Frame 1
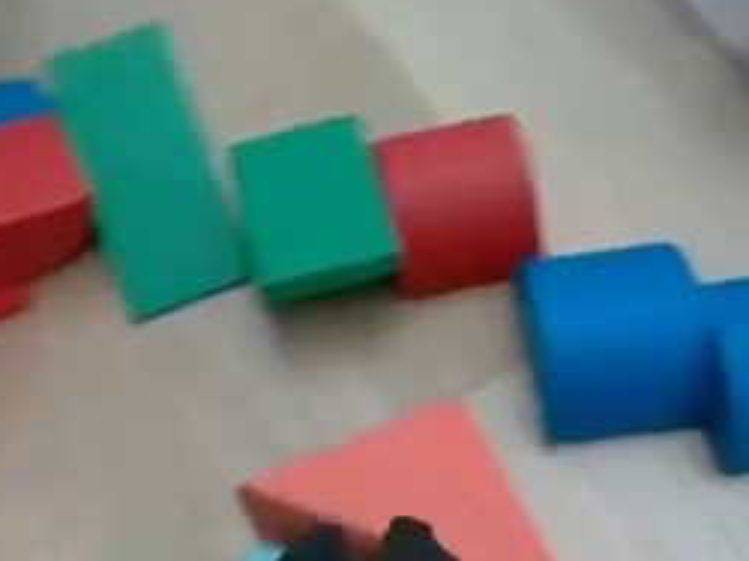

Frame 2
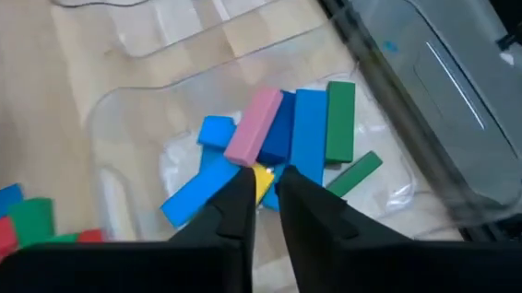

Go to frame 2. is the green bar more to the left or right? Right.
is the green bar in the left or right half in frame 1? Left.
